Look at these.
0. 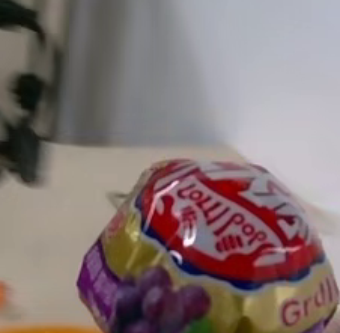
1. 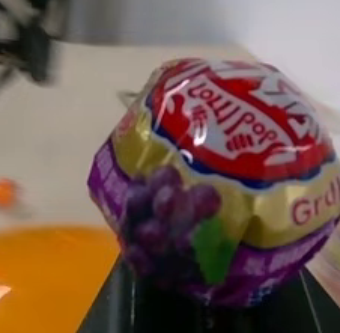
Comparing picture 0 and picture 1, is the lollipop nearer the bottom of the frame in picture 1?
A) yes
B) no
B
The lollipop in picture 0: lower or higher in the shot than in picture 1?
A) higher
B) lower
B
